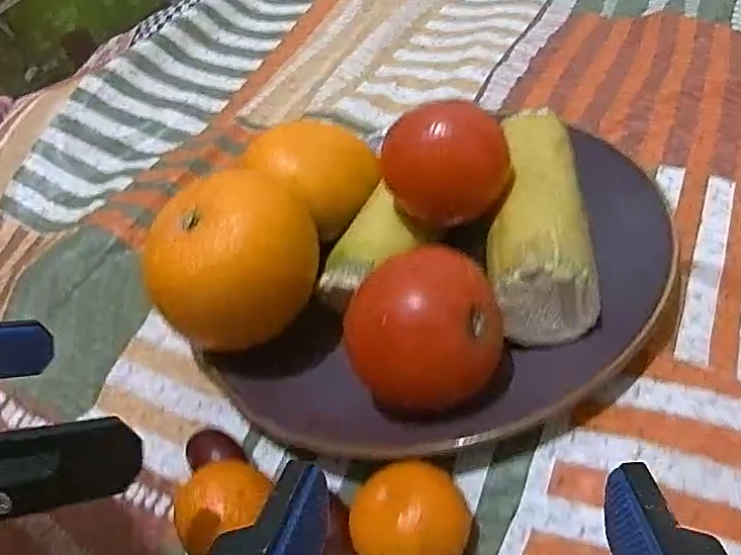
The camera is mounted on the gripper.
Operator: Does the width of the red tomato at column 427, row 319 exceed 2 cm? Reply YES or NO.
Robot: YES
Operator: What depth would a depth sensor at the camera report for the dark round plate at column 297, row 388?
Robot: around 22.0 cm
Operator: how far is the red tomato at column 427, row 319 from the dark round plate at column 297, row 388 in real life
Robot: around 7.0 cm
